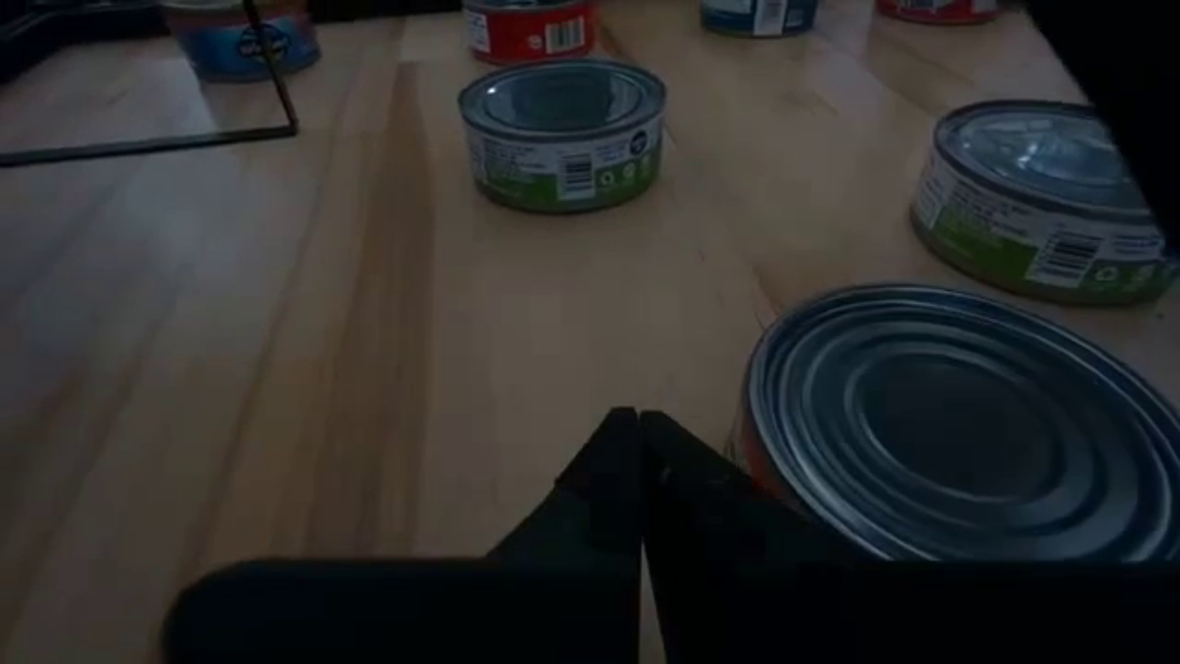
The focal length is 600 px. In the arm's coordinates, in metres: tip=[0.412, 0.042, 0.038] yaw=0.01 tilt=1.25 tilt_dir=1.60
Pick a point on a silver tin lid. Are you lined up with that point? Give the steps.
Silver tin lid: at (941, 423)
Spot straight below the gripper: (650, 547)
Offset right in the picture: about 0.056 m
Offset up in the picture: about 0.004 m
Picture right, in the arm's axes = (cos(yaw), sin(yaw)) = (cos(0.01), sin(0.01)) = (1.000, 0.010)
Picture up, in the arm's axes = (-sin(yaw), cos(yaw)) = (-0.010, 1.000)
Move = offset right * picture right + offset up * picture up = 0.056 * (1.000, 0.010) + 0.004 * (-0.010, 1.000) = (0.056, 0.005) m
New position = tip + move = (0.412, 0.042) + (0.056, 0.005) = (0.468, 0.047) m
Distance to move = sqrt(0.056^2 + 0.005^2) = 0.056 m
Lined up (within 0.02 m)? 0.056 >= 0.02, so no
